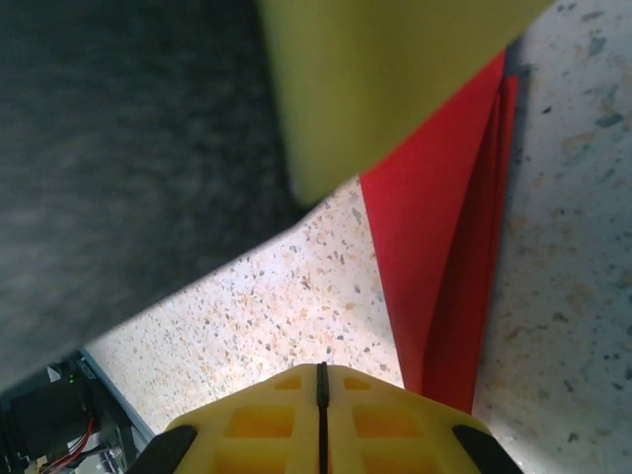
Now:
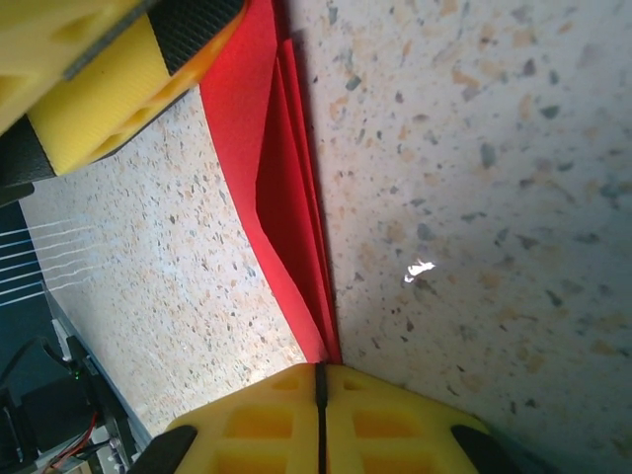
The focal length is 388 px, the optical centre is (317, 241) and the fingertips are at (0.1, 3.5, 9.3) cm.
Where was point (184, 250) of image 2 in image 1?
[275, 265]
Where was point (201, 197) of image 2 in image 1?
[321, 214]
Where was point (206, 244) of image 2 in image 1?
[315, 262]
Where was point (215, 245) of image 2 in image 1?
[330, 264]
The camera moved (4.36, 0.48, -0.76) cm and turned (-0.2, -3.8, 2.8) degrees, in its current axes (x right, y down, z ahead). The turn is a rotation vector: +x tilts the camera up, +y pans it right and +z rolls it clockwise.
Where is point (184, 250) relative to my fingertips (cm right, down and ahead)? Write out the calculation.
Same point in image 1: (275, 265)
Lens distortion: small
With the camera's turn undone = (275, 265) rotated by (0.2, 3.8, -2.8) degrees = (302, 265)
Parallax in x = 302 - 184 = 118 px
Pixels from centre = 302 - 317 = -15 px
Depth = (focal length * move right - pixels from centre * move ahead) / parallax = (388 * 4.36 - (-15) * (-0.76)) / 118 = (1691.68 - 11.4) / 118 = 1680.28 / 118 = 14.2 cm
Right of the camera = (x - centre x) * depth / focal length = (184 - 317) * 14.2 / 388 = -4.9 cm
Down from the camera = (y - centre y) * depth / focal length = (250 - 241) * 14.2 / 388 = 0.3 cm
Offset = (right, down, depth) - fingertips = (-4.9, 0.3, 14.2) - (0.1, 3.5, 9.3) = (-5.0, -3.2, 4.9) cm
Between the fingers? no
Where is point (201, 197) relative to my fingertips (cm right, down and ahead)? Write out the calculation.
Same point in image 1: (321, 214)
Lens distortion: small
With the camera's turn undone = (321, 214) rotated by (0.2, 3.8, -2.8) degrees = (345, 212)
Parallax in x = 345 - 201 = 144 px
Pixels from centre = 345 - 317 = 28 px
Depth = (focal length * move right - pixels from centre * move ahead) / parallax = (388 * 4.36 - 28 * (-0.76)) / 144 = (1691.68 - (-21.28)) / 144 = 1712.96 / 144 = 11.9 cm
Right of the camera = (x - centre x) * depth / focal length = (201 - 317) * 11.9 / 388 = -3.6 cm
Down from the camera = (y - centre y) * depth / focal length = (197 - 241) * 11.9 / 388 = -1.3 cm
Offset = (right, down, depth) - fingertips = (-3.6, -1.3, 11.9) - (0.1, 3.5, 9.3) = (-3.7, -4.8, 2.6) cm
Between the fingers? no
